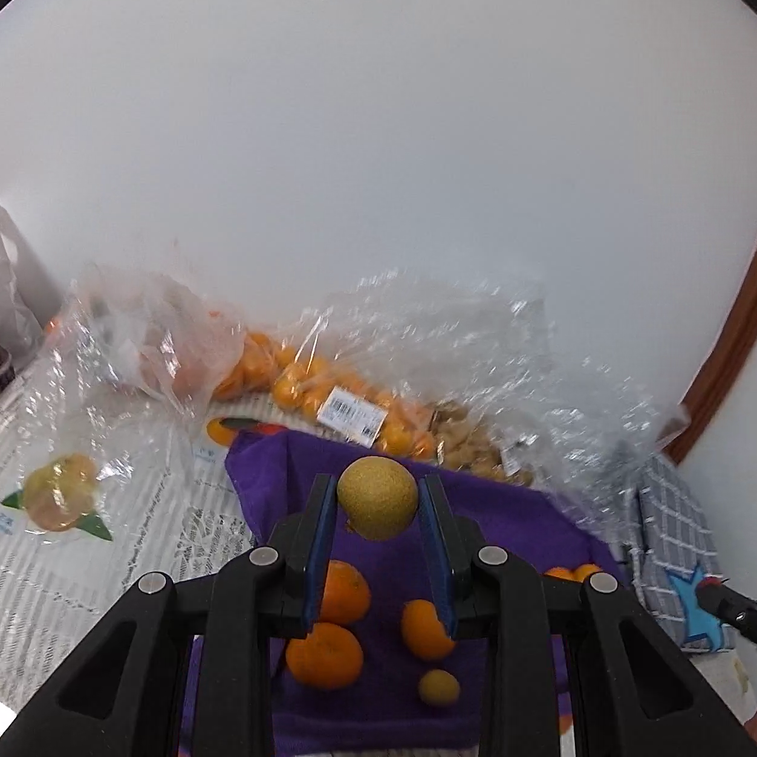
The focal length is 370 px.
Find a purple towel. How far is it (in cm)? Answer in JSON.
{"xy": [503, 516], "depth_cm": 32.7}
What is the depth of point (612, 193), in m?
0.362
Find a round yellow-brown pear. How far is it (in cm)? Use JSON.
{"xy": [378, 497], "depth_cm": 11.0}
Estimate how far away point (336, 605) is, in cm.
17.8
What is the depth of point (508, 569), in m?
0.072
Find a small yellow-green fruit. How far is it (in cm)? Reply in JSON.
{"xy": [438, 688], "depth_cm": 15.8}
